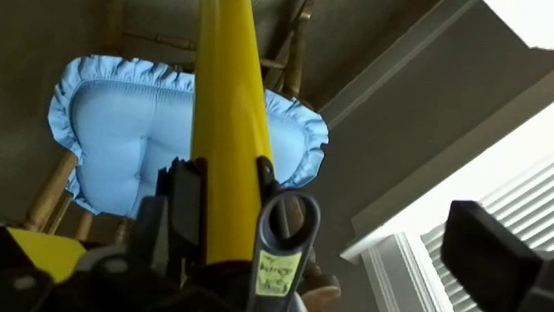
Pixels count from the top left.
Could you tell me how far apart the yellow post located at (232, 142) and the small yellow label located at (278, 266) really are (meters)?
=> Best guess: 0.158 m.
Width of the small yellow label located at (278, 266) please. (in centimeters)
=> Something like 1.6 cm.
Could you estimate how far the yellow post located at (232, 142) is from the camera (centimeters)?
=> Roughly 36.3 cm.
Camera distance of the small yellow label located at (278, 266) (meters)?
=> Looks like 0.217 m.
